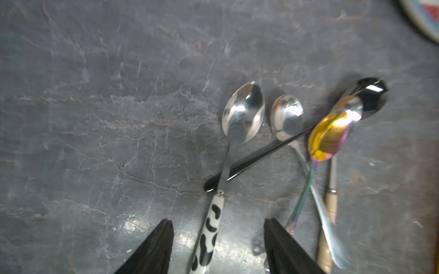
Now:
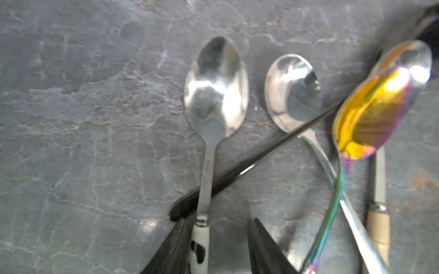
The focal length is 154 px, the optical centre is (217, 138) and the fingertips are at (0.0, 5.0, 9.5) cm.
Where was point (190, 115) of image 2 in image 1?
[226, 126]
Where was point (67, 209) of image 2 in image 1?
[132, 183]
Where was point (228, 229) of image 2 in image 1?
[241, 202]
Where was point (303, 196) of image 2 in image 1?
[289, 182]
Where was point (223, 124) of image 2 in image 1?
[244, 133]
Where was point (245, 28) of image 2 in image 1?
[259, 73]
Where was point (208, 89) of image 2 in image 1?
[241, 112]
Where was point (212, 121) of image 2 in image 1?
[238, 130]
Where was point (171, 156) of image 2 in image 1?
[208, 151]
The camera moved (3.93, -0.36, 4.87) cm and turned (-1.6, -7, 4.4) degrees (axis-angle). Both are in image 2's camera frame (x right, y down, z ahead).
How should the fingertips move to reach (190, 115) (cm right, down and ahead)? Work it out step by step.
In image 1: (226, 126)
Lens distortion: small
Without the rotation = (226, 126) rotated by (1.6, 7, -4.4) degrees = (244, 120)
Shift in x = 244 - 190 = 54 px
Pixels from centre = 244 - 217 = 27 px
Depth = (focal length * move right - pixels from centre * move ahead) / shift = (154 * 3.93 - 27 * 4.87) / 54 = (605.22 - 131.49) / 54 = 473.73 / 54 = 8.8 cm
Right of the camera = (x - centre x) * depth / focal length = (190 - 217) * 8.8 / 154 = -1.5 cm
Down from the camera = (y - centre y) * depth / focal length = (115 - 138) * 8.8 / 154 = -1.3 cm
From the fingertips = (right, down, depth) - fingertips = (-1.5, -1.3, 8.8) - (0.0, 5.0, 9.5) = (-1.5, -6.3, -0.7) cm
If I closed now, would that point be between the fingertips? no
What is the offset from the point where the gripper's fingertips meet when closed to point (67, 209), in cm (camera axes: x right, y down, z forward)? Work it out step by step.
In image 1: (132, 183)
Lens distortion: small
Without the rotation = (132, 183) rotated by (1.6, 7, -4.4) degrees = (159, 181)
Shift in x = 159 - 67 = 92 px
Pixels from centre = 159 - 217 = -58 px
Depth = (focal length * move right - pixels from centre * move ahead) / shift = (154 * 3.93 - (-58) * 4.87) / 92 = (605.22 - (-282.46)) / 92 = 887.68 / 92 = 9.6 cm
Right of the camera: about -9.5 cm
Down from the camera: about 4.2 cm
From the fingertips = (right, down, depth) - fingertips = (-9.5, 4.2, 9.6) - (0.0, 5.0, 9.5) = (-9.5, -0.8, 0.1) cm
If I closed now, would that point be between the fingertips? no
